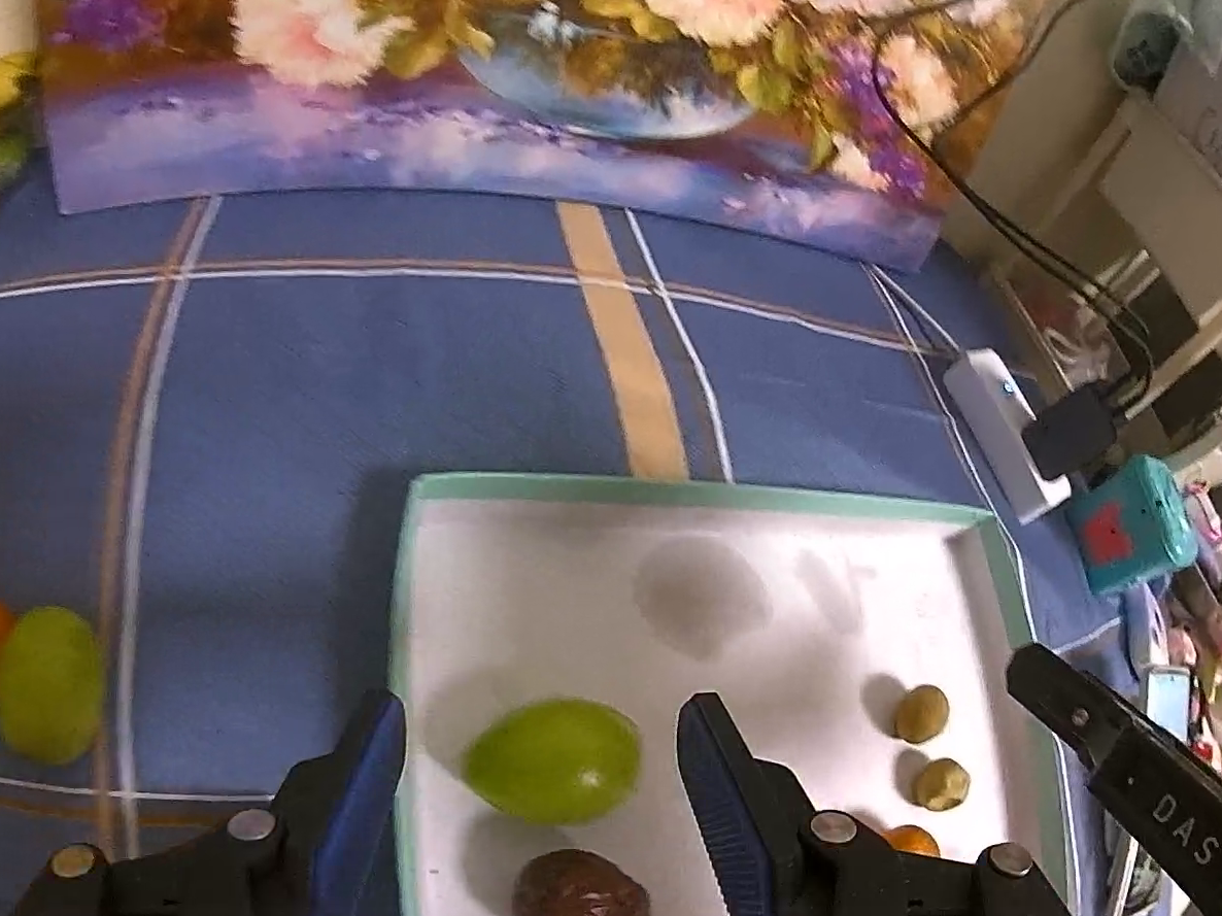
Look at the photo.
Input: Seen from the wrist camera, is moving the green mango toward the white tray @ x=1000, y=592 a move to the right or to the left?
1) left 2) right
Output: 2) right
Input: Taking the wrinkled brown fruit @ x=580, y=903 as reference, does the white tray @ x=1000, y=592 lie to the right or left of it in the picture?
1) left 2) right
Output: 2) right
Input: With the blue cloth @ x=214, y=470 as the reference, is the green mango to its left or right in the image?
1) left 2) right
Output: 2) right
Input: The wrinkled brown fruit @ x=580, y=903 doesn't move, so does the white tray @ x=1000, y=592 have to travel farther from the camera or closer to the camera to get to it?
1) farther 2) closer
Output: 2) closer
